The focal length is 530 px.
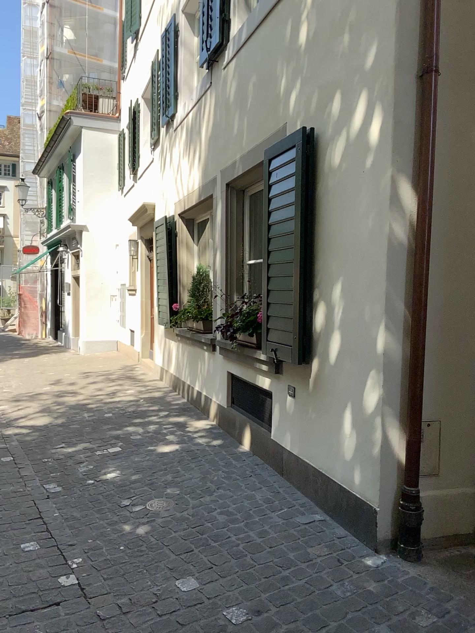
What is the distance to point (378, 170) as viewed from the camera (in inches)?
109

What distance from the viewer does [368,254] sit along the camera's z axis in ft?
9.41

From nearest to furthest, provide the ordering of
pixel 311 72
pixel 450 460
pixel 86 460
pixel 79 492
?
pixel 450 460 < pixel 311 72 < pixel 79 492 < pixel 86 460

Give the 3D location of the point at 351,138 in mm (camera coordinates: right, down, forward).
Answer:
(641, -1002, 3008)

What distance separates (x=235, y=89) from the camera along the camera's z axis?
4.84 metres

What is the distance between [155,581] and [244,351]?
2249 mm

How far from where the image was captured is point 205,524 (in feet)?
10.3

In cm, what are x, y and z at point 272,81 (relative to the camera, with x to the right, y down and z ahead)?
(26, -178, 405)

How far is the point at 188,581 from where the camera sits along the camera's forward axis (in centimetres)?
256

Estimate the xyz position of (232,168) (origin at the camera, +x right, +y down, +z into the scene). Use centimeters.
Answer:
(-5, -134, 484)

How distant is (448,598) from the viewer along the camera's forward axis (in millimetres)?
2385

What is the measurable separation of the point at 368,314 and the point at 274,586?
1.45 meters

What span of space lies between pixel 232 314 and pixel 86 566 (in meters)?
2.48

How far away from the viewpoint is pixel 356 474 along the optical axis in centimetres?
297

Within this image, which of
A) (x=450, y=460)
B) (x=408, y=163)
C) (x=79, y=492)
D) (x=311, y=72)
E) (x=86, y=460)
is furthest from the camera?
(x=86, y=460)

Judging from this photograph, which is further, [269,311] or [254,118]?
[254,118]

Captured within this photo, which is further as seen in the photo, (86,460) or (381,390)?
(86,460)

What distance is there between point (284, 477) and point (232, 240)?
224 centimetres

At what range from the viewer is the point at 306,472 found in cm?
348

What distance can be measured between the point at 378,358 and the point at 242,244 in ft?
7.45

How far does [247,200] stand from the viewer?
15.4 feet

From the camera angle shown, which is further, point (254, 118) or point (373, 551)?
point (254, 118)

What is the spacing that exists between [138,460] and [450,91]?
11.2 feet
